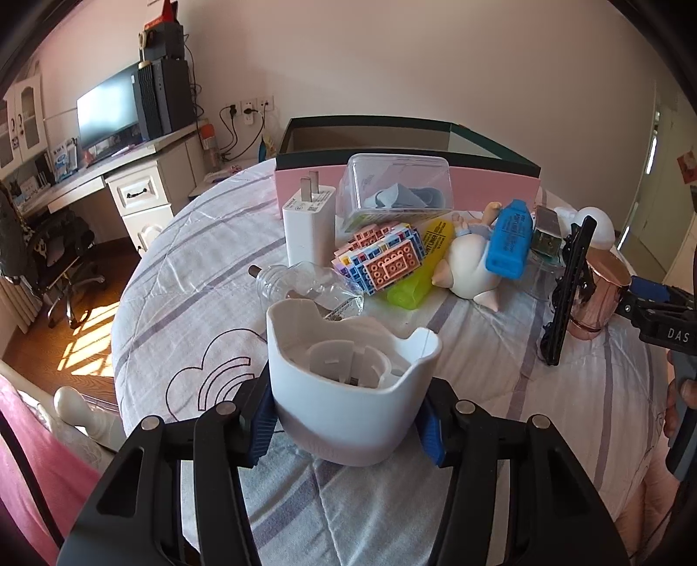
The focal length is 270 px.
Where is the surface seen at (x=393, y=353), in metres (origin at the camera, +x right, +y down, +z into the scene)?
(0.017, 0.023, 0.090)

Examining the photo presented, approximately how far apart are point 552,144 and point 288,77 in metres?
1.737

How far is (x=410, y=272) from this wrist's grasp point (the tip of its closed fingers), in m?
0.057

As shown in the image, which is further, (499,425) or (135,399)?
(135,399)

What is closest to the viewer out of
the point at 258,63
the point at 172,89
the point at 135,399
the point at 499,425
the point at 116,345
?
the point at 499,425

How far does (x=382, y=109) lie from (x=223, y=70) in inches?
33.70

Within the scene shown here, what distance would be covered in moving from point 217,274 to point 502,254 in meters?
0.177

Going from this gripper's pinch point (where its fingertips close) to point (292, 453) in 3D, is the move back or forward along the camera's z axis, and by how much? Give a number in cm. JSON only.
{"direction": "back", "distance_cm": 4.1}

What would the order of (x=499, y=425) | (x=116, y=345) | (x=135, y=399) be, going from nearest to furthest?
1. (x=499, y=425)
2. (x=135, y=399)
3. (x=116, y=345)

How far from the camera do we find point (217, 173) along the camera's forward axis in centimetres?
110.3

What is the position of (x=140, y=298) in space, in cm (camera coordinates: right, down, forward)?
(-14.6, 0.8, 15.4)

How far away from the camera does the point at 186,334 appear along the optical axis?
132 millimetres

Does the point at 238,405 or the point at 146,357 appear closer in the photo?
the point at 238,405

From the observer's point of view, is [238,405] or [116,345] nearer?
[238,405]

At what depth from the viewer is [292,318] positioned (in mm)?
88

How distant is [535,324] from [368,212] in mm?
124

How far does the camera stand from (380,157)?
119 mm

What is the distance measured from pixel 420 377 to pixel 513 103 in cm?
182.4

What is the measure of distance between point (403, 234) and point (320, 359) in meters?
0.082

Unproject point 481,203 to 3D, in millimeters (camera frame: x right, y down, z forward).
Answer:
(142, -85, 240)

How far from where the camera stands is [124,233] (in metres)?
1.462

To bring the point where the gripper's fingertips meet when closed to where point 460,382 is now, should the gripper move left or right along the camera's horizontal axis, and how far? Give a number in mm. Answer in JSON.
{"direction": "right", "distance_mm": 55}

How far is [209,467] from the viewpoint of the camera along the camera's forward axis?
0.049 meters

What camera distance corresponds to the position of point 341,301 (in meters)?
0.136

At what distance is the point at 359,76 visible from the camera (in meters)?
1.032

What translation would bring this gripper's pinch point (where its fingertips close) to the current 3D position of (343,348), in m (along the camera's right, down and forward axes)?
(0.001, -0.014, -0.042)

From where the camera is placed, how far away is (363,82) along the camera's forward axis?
41.58 inches
